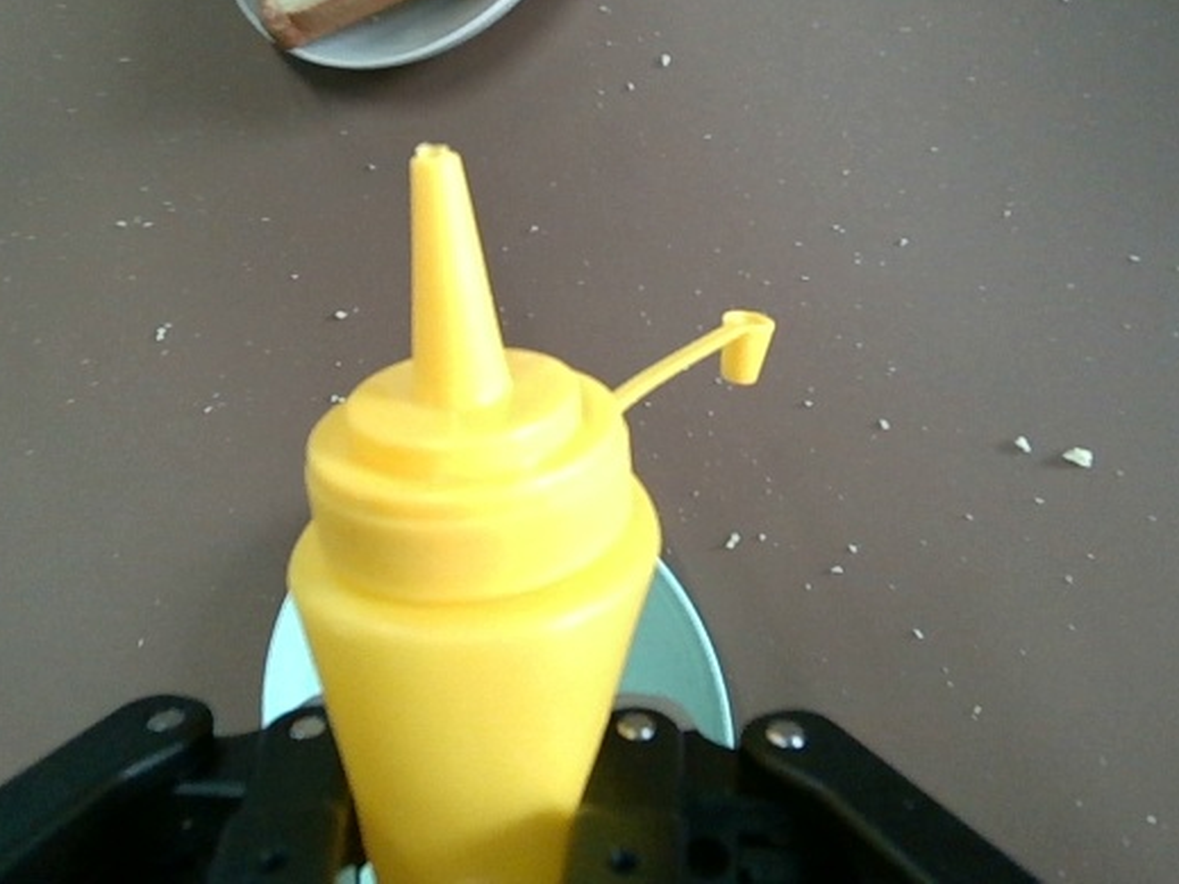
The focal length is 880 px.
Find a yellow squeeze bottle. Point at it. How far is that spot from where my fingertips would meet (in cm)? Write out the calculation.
Where the fingertips would meet: at (522, 662), depth ≈ 16.4 cm
Yellow squeeze bottle: at (471, 571), depth ≈ 9.3 cm
Ahead = object depth - fingertip depth = 9.3 - 16.4 = -7.1 cm
Right of the fingertips ≈ -0.1 cm
Down from the fingertips ≈ -3.5 cm
Distance = √(ahead² + right² + down²) = √((-7.1)² + (-0.1)² + (-3.5)²) = 7.9 cm
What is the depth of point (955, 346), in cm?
31.4
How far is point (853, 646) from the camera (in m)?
0.315
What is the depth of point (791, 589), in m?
0.324
